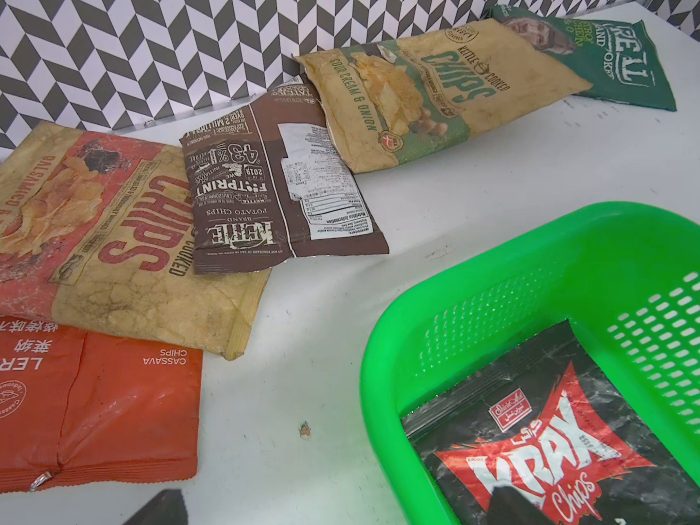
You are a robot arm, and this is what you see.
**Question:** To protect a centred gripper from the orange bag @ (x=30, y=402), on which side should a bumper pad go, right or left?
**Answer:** left

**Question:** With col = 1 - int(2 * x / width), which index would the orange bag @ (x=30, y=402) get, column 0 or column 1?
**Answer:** column 1

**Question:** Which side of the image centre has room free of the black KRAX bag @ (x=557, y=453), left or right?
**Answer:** left

